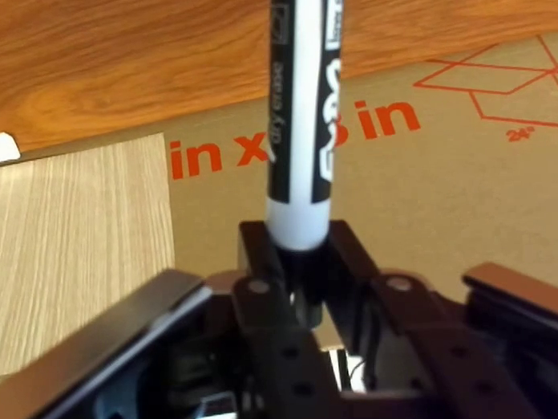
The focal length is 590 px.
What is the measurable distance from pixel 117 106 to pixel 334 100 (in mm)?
261

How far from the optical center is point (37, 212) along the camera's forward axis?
37.5 centimetres

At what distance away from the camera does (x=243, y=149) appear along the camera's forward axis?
37.8cm

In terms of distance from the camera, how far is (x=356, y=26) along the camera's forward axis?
1.154 feet

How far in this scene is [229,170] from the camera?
372 mm

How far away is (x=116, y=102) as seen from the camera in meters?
0.368

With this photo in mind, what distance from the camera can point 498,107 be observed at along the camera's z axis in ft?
1.201

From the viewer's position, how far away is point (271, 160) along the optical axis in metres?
0.150

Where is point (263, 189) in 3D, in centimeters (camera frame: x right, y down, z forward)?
(-1.0, -1.2, 36.2)

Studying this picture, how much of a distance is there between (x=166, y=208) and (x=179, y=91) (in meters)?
0.075

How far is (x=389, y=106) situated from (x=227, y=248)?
0.443 feet

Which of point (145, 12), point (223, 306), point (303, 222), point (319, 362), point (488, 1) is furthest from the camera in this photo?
point (488, 1)

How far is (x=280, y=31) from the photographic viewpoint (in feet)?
0.438

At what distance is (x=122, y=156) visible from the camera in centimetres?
38.9

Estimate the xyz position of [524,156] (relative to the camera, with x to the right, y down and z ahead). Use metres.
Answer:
(0.135, -0.030, 0.349)

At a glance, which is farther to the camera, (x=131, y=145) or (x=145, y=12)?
(x=131, y=145)

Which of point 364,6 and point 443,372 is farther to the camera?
point 364,6

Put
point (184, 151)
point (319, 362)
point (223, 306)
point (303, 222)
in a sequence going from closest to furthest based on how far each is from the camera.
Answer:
point (319, 362), point (223, 306), point (303, 222), point (184, 151)

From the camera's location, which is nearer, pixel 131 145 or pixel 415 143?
pixel 415 143

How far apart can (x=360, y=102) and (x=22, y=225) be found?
0.234 m

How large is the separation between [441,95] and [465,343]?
0.291m

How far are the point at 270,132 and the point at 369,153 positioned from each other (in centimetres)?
22.3

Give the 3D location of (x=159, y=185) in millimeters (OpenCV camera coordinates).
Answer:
(-78, -16, 374)
